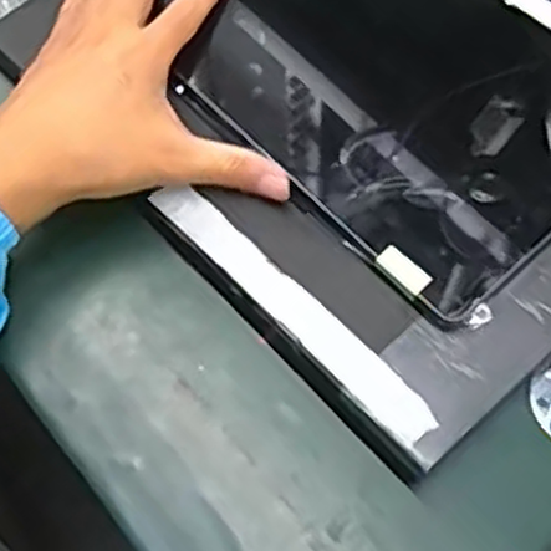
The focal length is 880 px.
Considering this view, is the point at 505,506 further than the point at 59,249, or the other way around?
the point at 59,249

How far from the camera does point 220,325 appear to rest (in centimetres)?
43.9

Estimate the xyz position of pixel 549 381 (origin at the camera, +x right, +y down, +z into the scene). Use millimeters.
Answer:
(128, 48, 444)

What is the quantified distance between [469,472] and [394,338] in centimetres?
6.7

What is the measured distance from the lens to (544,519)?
41.4cm

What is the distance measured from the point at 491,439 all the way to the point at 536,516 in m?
0.036

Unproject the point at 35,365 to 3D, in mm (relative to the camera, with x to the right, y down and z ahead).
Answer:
(-119, 44, 432)

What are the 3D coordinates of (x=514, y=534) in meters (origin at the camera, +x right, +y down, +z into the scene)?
(0.101, 0.109, 0.410)

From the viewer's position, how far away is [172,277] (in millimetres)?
450

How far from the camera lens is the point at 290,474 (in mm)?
412

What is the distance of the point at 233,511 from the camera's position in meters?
0.404

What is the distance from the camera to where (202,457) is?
0.414 metres

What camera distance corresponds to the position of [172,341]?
0.439m

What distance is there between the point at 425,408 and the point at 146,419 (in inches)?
5.02

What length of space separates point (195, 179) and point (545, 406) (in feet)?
0.637

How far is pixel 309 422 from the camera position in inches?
16.65

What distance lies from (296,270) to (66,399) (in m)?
0.127

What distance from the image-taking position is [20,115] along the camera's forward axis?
1.326ft

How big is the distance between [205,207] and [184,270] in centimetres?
3.5

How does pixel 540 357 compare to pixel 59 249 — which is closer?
pixel 540 357
